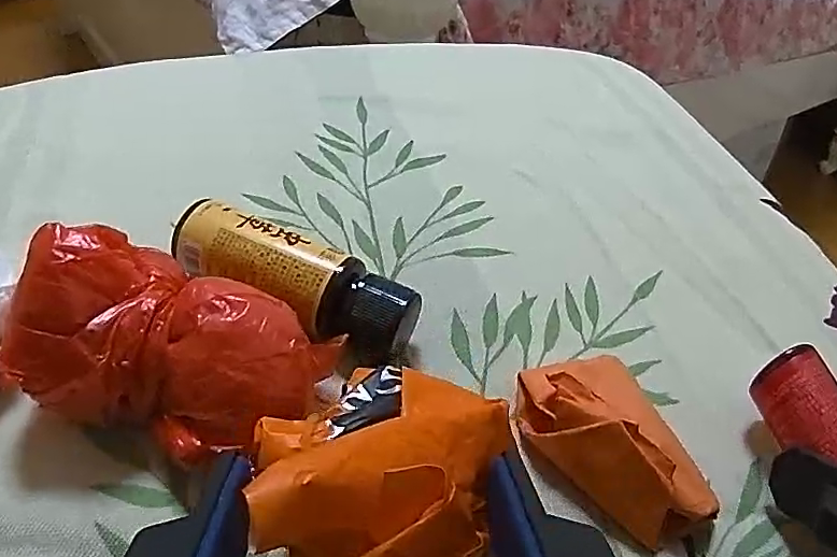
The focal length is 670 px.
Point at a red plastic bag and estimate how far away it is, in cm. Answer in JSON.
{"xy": [110, 337], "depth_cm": 13.6}
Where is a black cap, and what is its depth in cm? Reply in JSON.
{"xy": [379, 308], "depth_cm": 16.7}
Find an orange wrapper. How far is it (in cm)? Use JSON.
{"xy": [587, 415], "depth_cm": 14.4}
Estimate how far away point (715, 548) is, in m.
0.139
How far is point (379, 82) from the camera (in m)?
0.298
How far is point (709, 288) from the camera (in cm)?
20.9
